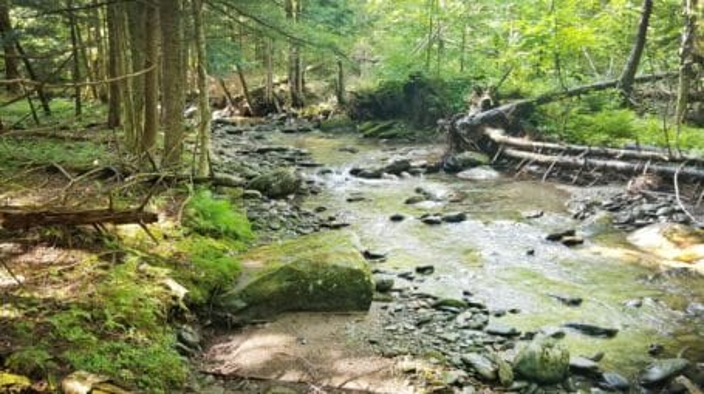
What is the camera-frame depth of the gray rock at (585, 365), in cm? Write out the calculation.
Opposite edges: (569, 362), (599, 368)
Physical size across the line of sight ≈ 29.9 cm
Size in pixels = √((599 - 569)² + (368 - 362)²) = 31 px
Focal length ≈ 580 px
Distance = focal length · physical size / size in pixels = 580 · 29.9 / 31 = 559.4 cm
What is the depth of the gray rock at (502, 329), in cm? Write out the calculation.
Opposite edges: (484, 327), (520, 333)
Physical size across the line of sight ≈ 40.0 cm
Size in pixels = √((520 - 484)² + (333 - 327)²) = 36 px
Distance = focal length · physical size / size in pixels = 580 · 40.0 / 36 = 644.4 cm
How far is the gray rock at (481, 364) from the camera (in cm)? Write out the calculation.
Opposite edges: (466, 352), (496, 379)
Physical size across the line of sight ≈ 37.6 cm
Size in pixels = √((496 - 466)² + (379 - 352)²) = 40 px
Distance = focal length · physical size / size in pixels = 580 · 37.6 / 40 = 545.2 cm
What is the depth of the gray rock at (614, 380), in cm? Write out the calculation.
Opposite edges: (602, 377), (630, 383)
Physical size across the line of sight ≈ 27.2 cm
Size in pixels = √((630 - 602)² + (383 - 377)²) = 29 px
Distance = focal length · physical size / size in pixels = 580 · 27.2 / 29 = 544.0 cm
